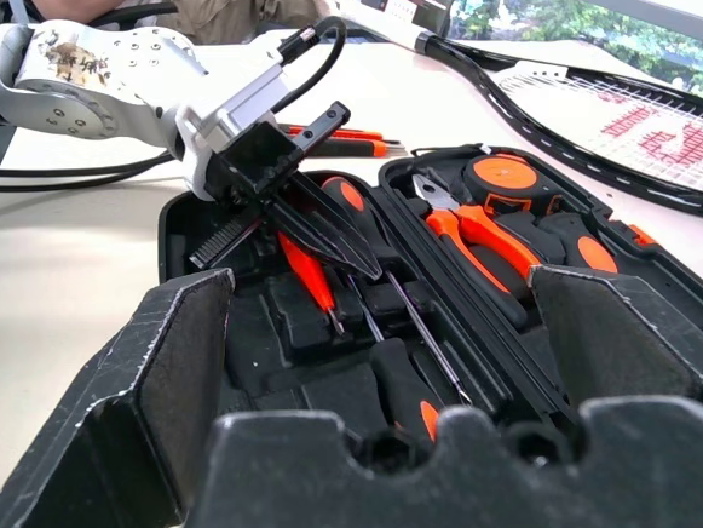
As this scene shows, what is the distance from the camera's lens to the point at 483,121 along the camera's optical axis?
496 millimetres

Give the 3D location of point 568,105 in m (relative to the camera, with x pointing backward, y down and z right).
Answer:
(-0.521, -0.172, 0.235)

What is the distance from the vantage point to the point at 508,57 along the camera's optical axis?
1.936ft

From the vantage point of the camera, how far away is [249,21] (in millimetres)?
1282

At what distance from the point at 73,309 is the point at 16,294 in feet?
0.118

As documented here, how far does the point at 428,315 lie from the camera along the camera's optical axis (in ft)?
0.834

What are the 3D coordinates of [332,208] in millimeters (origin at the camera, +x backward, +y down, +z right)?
(-254, -29, -10)

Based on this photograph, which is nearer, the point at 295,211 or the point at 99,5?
the point at 295,211

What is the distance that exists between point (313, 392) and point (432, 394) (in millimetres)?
54

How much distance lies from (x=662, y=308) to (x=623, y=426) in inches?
1.14

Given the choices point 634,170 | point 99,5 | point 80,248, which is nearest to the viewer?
point 80,248

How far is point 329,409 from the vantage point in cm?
20.8

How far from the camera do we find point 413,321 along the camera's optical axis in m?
0.251

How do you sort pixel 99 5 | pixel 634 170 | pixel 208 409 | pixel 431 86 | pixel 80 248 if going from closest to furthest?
pixel 208 409, pixel 80 248, pixel 634 170, pixel 431 86, pixel 99 5

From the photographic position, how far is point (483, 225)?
302mm

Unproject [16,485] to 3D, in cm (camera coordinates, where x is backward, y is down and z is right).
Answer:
(-5.1, 2.4, -3.6)

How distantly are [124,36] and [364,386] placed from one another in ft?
0.765

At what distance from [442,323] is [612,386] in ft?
0.578

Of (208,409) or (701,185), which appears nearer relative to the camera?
(208,409)

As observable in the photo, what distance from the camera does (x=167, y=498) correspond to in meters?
0.065

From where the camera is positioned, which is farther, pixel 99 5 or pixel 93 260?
pixel 99 5

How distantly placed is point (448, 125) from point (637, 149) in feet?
0.582

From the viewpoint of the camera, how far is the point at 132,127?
0.277 meters
